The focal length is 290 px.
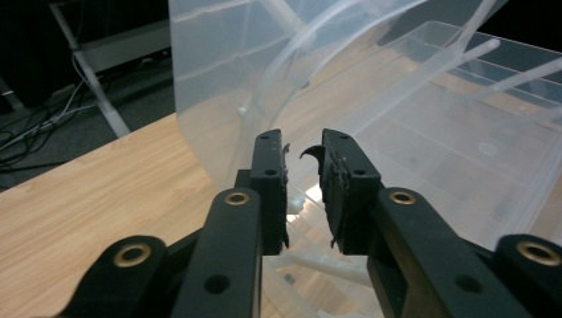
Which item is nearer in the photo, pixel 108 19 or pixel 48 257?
pixel 48 257

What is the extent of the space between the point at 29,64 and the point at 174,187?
180.2 centimetres

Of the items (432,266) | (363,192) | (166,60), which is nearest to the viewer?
(432,266)

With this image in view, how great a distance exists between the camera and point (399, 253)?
0.199ft

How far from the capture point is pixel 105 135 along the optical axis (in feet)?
4.917

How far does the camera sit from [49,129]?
60.96 inches

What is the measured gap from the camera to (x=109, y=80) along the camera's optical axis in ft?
6.287

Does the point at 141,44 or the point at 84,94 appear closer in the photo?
the point at 141,44

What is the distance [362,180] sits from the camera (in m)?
0.079

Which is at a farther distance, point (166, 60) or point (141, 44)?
point (166, 60)

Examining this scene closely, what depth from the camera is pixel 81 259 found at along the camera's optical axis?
326 mm

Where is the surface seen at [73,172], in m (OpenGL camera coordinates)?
(-0.307, -0.020, -0.423)

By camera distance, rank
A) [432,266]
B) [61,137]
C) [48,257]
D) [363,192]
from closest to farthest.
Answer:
[432,266] < [363,192] < [48,257] < [61,137]

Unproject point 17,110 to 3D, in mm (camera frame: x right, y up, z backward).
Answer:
(-1534, 283, -1664)

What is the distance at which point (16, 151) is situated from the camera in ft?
4.664

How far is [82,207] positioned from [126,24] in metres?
1.752

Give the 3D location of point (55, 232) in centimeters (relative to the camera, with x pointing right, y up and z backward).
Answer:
(-27.8, -9.0, -35.1)

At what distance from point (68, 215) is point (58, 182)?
0.072 metres

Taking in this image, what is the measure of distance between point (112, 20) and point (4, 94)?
0.719 m

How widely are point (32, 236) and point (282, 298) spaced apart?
319mm

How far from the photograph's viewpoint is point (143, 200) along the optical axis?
0.383m

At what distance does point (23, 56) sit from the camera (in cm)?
154.4

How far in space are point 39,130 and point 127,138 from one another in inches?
58.92
